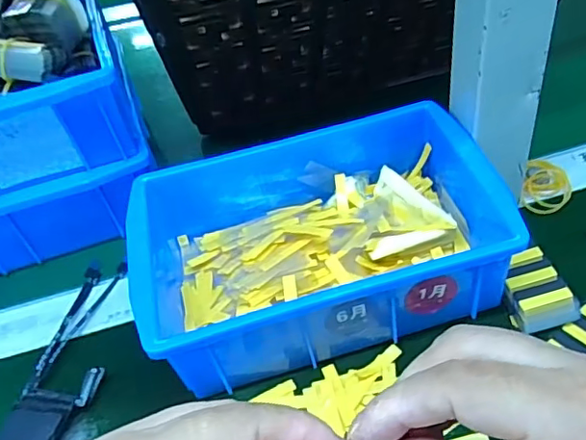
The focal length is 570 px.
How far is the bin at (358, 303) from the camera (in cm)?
33.9
